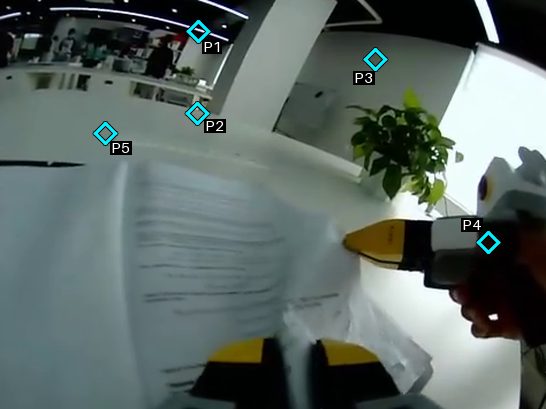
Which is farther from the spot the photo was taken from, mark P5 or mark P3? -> Mark P3
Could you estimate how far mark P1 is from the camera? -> Around 521.3 cm
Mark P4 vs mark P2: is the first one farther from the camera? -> No
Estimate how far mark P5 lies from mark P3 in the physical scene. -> Around 338.4 cm
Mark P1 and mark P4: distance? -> Around 736.5 cm
